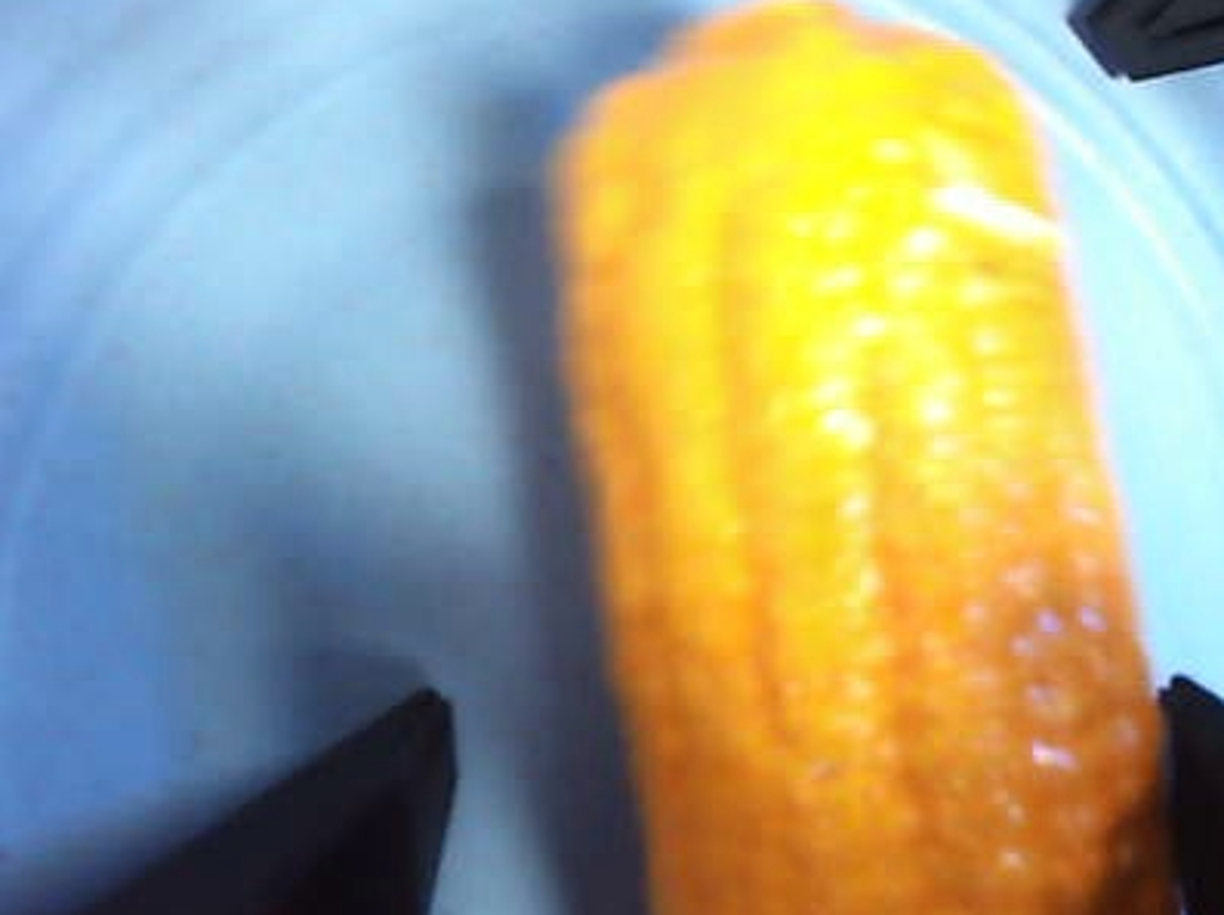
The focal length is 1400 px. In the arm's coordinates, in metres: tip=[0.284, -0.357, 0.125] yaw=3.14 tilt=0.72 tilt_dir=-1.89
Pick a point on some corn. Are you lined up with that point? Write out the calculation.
Corn: pixel (864, 663)
Spot straight below the gripper: (820, 723)
Offset right in the picture ≈ -0.003 m
Offset up in the picture ≈ 0.003 m
Picture right, in the arm's axes = (cos(yaw), sin(yaw)) = (cos(3.14), sin(3.14)) = (-1.000, 0.002)
Picture up, in the arm's axes = (-sin(yaw), cos(yaw)) = (-0.002, -1.000)
Move = offset right × picture right + offset up × picture up = -0.003 × (-1.000, 0.002) + 0.003 × (-0.002, -1.000) = (0.003, -0.003) m
New position = tip + move = (0.284, -0.357) + (0.003, -0.003) = (0.287, -0.360) m
Distance to move = √(0.003² + (-0.003)²) = 0.004 m
Lined up (within 0.02 m)? 0.004 < 0.02, so yes
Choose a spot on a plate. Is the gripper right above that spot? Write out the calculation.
Plate: pixel (168, 266)
Spot straight below the gripper: (820, 723)
Offset right in the picture ≈ -0.061 m
Offset up in the picture ≈ 0.043 m
Picture right, in the arm's axes = (cos(yaw), sin(yaw)) = (cos(3.14), sin(3.14)) = (-1.000, 0.002)
Picture up, in the arm's axes = (-sin(yaw), cos(yaw)) = (-0.002, -1.000)
Move = offset right × picture right + offset up × picture up = -0.061 × (-1.000, 0.002) + 0.043 × (-0.002, -1.000) = (0.061, -0.043) m
New position = tip + move = (0.284, -0.357) + (0.061, -0.043) = (0.345, -0.400) m
Distance to move = √(0.061² + (-0.043)²) = 0.075 m
Lined up (within 0.02 m)? 0.075 ≥ 0.02, so no
